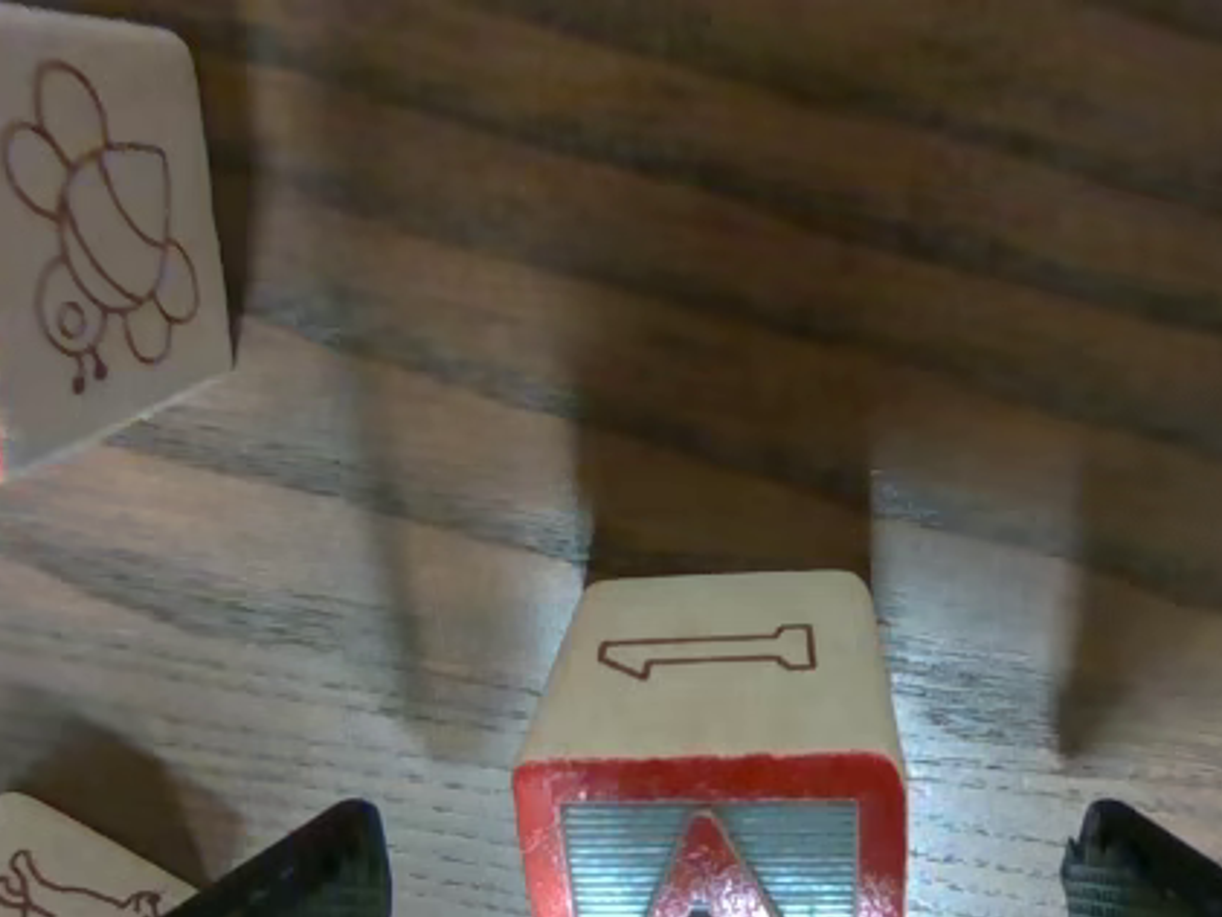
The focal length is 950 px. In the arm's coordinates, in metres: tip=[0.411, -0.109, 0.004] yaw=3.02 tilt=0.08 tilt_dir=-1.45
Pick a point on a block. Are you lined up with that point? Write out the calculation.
Block: at (706, 782)
Where the gripper would land: (708, 857)
Offset right in the image ~ 0.000 m
Offset up in the image ~ 0.023 m
Image right, in the arm's axes = (cos(yaw), sin(yaw)) = (cos(3.02), sin(3.02)) = (-0.993, 0.121)
Image up, in the arm's axes = (-sin(yaw), cos(yaw)) = (-0.121, -0.993)
Move = offset right * image right + offset up * image up = 0.000 * (-0.993, 0.121) + 0.023 * (-0.121, -0.993) = (-0.003, -0.023) m
New position = tip + move = (0.411, -0.109) + (-0.003, -0.023) = (0.408, -0.132) m
Distance to move = sqrt((-0.003)**2 + (-0.023)**2) = 0.023 m
Lined up (within 0.02 m)? 0.023 >= 0.02, so no
